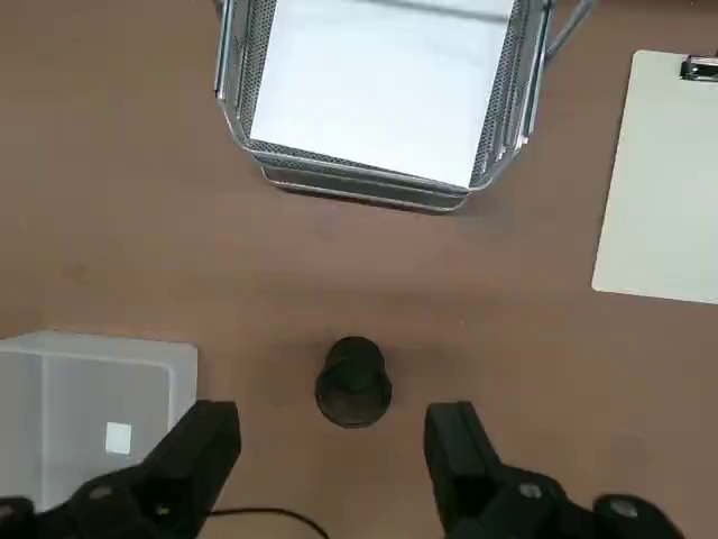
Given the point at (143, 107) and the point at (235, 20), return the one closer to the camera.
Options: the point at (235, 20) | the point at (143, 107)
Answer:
the point at (235, 20)
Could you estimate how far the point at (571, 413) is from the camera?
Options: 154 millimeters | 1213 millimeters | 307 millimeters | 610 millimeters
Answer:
610 millimeters
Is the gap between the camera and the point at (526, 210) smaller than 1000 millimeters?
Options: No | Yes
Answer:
Yes
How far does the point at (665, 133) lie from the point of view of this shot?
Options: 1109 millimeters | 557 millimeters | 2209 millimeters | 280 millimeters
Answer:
557 millimeters
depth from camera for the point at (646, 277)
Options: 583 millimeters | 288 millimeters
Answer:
583 millimeters
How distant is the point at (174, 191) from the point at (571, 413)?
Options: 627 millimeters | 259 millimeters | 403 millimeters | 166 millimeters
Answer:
627 millimeters
